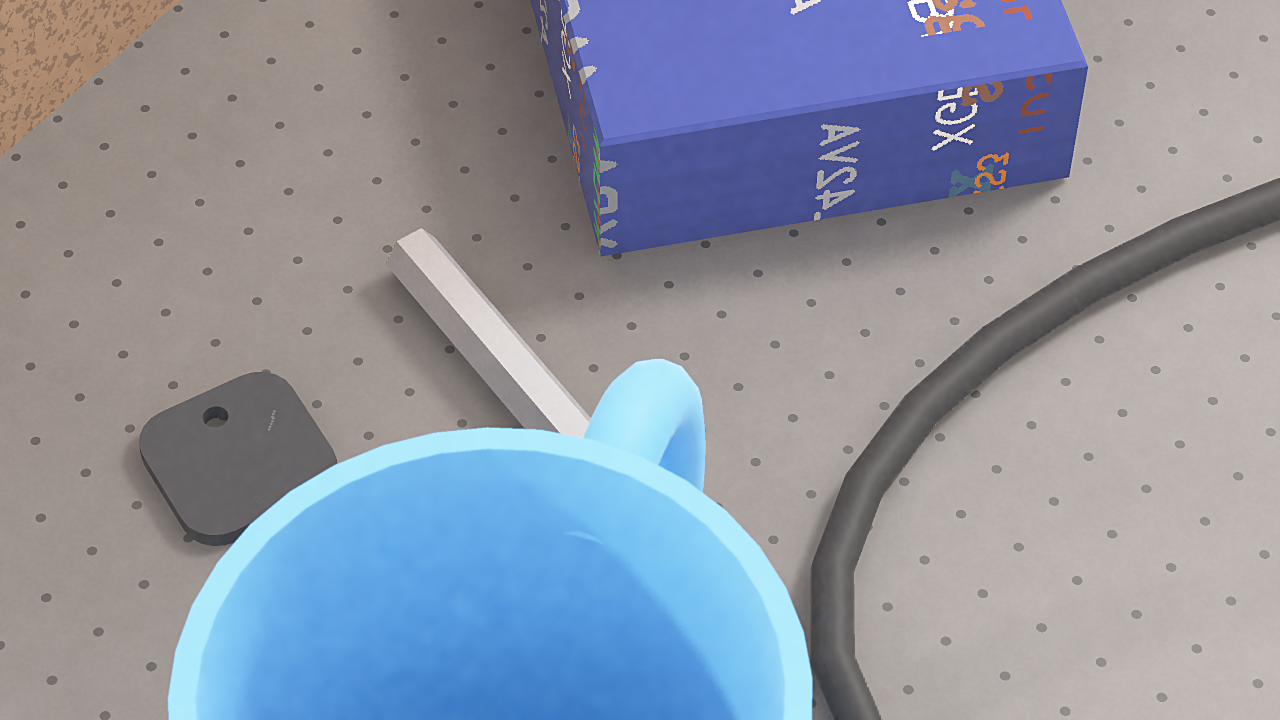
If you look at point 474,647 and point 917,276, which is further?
point 917,276

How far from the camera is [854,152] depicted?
1.701ft

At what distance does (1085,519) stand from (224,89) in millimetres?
162

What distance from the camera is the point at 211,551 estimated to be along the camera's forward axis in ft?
1.613

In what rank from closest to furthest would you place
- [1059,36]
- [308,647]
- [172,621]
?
1. [308,647]
2. [172,621]
3. [1059,36]

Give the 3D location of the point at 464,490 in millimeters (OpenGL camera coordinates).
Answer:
(-21, -15, -387)

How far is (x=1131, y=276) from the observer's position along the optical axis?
0.519 metres

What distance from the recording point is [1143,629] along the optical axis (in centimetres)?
48.4

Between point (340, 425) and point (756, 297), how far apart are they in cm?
7.0

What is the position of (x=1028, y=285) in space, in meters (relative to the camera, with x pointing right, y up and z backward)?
(0.062, 0.012, -0.523)

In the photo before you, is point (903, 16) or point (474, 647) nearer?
point (474, 647)

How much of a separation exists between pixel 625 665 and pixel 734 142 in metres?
0.122

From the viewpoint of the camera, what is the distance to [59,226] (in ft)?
1.737

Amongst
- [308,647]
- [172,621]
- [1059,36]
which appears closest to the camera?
[308,647]

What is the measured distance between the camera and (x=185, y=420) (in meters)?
0.503

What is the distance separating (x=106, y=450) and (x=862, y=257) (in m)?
0.124

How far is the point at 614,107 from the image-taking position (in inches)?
19.97

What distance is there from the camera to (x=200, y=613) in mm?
367

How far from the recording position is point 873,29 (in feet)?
1.698

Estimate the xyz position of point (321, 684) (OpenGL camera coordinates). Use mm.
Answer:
(-40, -40, -405)

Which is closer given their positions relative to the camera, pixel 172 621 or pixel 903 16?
pixel 172 621

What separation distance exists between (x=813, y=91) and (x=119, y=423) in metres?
0.120

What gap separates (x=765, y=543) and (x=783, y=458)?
0.053ft
